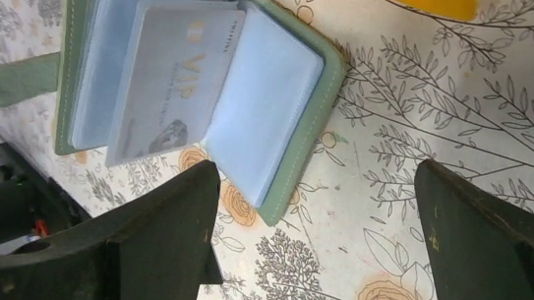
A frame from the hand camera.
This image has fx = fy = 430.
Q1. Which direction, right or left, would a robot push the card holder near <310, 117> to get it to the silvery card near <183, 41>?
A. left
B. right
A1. A

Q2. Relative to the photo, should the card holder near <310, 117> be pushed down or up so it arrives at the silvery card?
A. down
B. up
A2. B

